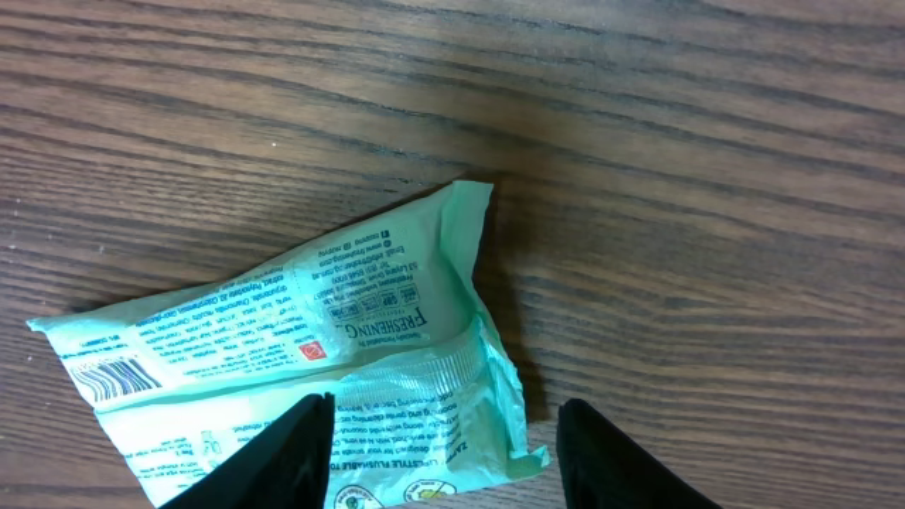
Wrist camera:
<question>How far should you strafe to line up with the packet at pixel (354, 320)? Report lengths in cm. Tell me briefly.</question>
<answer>About 2.3 centimeters left.</answer>
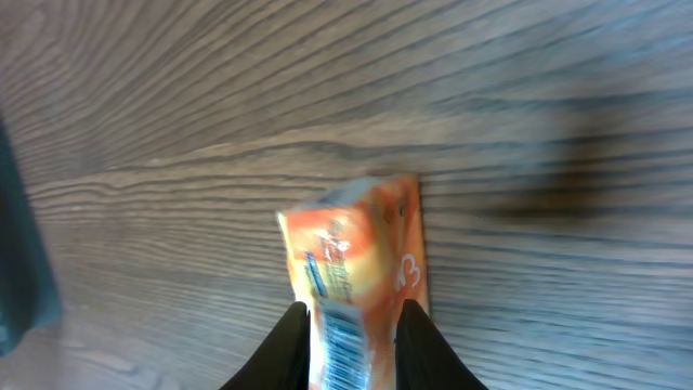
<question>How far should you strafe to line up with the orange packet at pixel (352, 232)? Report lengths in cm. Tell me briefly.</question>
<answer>About 0.2 centimeters right.</answer>
